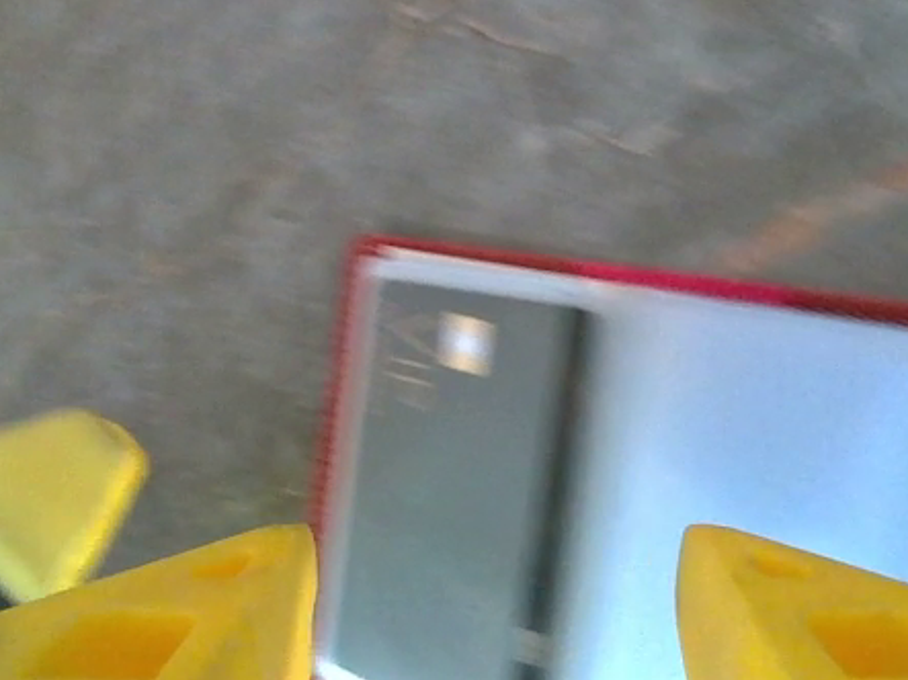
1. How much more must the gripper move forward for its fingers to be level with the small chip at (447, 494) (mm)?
56
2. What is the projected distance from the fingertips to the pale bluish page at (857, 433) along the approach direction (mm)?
26
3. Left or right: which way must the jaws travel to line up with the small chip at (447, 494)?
left
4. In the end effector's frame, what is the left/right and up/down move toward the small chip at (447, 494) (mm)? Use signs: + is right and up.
[-10, -40]
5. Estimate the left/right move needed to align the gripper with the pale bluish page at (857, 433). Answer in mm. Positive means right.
53
